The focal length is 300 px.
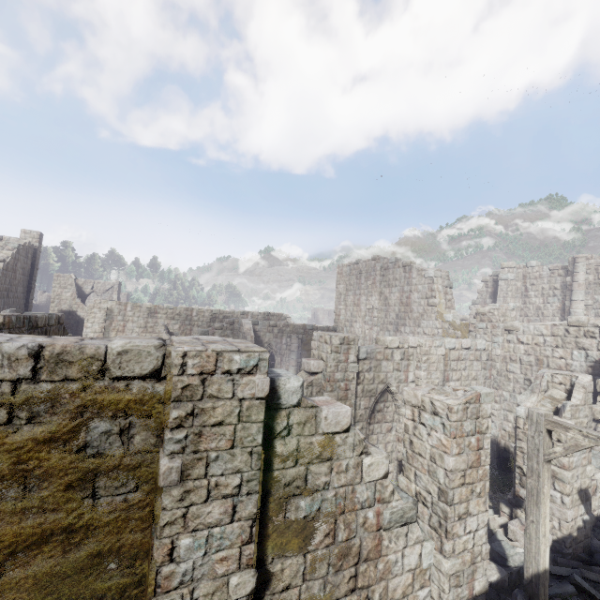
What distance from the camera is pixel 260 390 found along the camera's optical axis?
4238mm

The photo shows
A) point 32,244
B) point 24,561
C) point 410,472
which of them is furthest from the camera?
point 32,244

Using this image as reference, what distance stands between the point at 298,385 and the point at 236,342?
4.03 ft

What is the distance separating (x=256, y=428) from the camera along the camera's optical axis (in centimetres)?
425

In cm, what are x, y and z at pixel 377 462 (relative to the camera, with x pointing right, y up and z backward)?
(144, -303, -559)

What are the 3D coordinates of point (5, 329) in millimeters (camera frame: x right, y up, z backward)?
(-6895, -691, -7016)

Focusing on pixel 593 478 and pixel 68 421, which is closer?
pixel 68 421

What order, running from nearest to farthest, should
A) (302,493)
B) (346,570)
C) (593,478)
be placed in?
(302,493) → (346,570) → (593,478)

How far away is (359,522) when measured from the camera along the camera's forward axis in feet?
17.8

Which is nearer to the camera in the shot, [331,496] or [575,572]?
[331,496]

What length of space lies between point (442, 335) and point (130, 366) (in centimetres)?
1815

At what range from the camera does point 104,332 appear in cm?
2309

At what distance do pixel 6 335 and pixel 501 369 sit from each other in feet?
59.0

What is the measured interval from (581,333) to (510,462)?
22.6 ft

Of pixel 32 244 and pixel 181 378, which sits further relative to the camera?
pixel 32 244

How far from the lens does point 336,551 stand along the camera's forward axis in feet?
17.0

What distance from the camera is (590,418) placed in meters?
8.56

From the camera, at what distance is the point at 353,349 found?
36.4 ft

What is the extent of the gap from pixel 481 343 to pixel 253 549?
14.3m

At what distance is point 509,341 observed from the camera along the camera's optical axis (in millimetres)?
14906

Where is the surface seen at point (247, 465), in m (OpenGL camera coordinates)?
(-0.74, -2.31, -4.18)

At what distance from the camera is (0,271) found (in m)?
19.5

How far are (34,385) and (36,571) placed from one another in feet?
6.85
